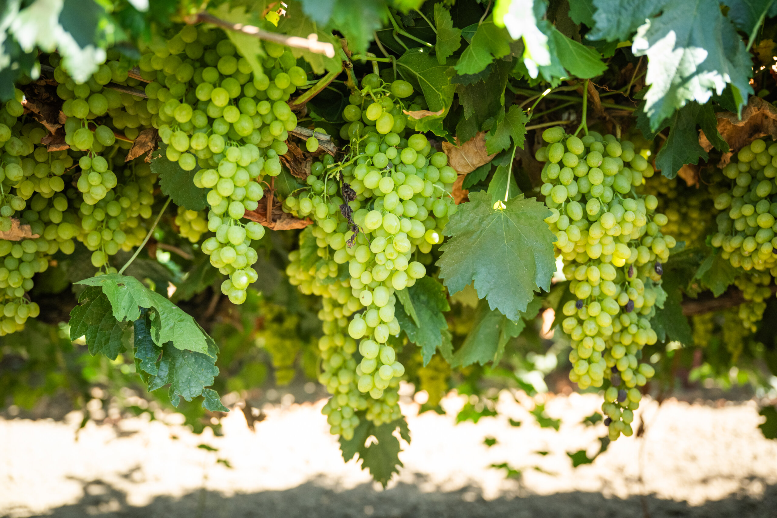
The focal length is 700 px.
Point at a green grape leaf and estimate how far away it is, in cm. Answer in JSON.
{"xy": [147, 298], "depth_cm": 66.4}
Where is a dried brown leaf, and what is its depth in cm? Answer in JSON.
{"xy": [276, 217], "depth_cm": 73.2}
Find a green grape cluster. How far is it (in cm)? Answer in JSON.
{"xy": [370, 245], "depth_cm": 64.9}
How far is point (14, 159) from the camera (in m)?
0.677
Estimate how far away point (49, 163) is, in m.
0.711
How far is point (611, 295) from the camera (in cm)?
73.2
